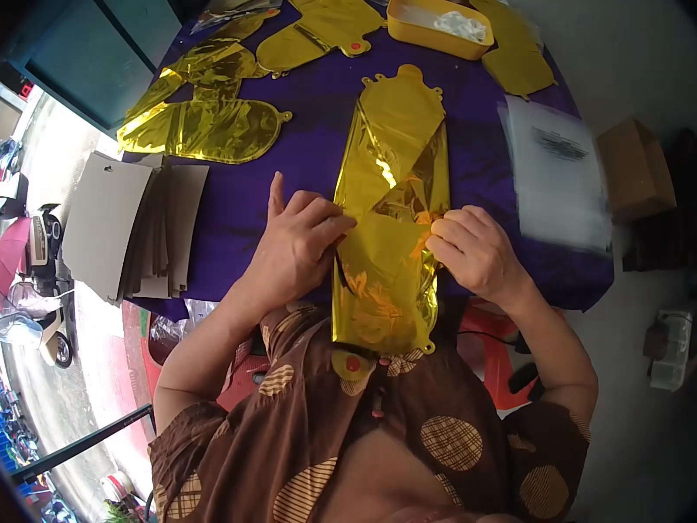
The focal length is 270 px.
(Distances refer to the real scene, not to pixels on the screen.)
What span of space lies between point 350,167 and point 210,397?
363 mm

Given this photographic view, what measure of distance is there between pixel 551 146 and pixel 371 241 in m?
0.349

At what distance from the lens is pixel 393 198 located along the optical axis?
0.305 meters

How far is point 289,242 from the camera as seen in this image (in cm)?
24.6

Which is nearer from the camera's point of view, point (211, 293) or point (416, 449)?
point (416, 449)

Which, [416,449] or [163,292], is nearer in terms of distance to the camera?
[416,449]

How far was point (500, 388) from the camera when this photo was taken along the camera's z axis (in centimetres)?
62.9

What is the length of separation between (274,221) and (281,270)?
0.193ft

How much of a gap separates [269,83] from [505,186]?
39.0 cm

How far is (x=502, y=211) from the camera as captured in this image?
1.041 ft

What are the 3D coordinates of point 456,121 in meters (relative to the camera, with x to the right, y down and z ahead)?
(0.155, -0.204, 0.328)

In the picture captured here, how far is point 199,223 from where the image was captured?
0.320 m

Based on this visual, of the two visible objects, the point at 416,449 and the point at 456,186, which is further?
the point at 456,186

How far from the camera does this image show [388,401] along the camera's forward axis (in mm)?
217

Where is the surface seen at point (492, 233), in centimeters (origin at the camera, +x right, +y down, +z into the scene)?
(15.3, -3.0, 25.4)

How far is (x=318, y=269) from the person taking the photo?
0.273m

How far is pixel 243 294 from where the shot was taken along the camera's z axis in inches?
10.36

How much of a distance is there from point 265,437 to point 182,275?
0.237 m

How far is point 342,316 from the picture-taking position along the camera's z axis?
0.256 m

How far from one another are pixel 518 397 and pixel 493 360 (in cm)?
14.3

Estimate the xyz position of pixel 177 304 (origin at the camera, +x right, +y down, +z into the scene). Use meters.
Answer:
(-0.416, 0.105, 0.549)
